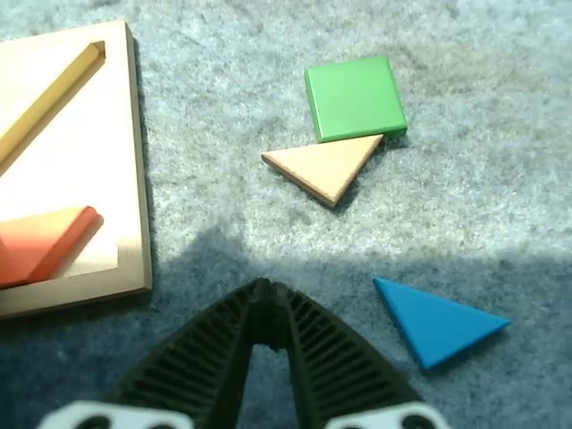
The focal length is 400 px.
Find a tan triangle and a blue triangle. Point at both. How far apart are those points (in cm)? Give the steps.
Tan triangle: at (326, 164), depth ≈ 15.5 cm
Blue triangle: at (438, 326), depth ≈ 13.8 cm
Offset in the image plane ≈ 6.8 cm
Depth offset = 15.5 − 13.8 = 1.7 cm
Total distance = √(offset in the image plane² + depth offset²) = √(6.8² + 1.7²) = 7.0 cm
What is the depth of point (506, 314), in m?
0.146
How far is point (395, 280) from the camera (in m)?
0.151
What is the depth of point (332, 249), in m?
0.155
